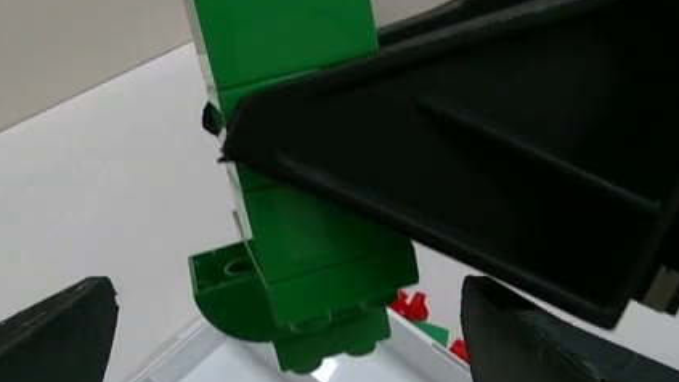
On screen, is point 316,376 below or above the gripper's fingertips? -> In the frame, point 316,376 is below the gripper's fingertips.
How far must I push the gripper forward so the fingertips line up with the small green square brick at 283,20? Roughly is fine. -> 1 inch.
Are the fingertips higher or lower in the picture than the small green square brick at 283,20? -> The fingertips are lower in the picture.
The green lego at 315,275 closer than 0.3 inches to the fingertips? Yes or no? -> No.
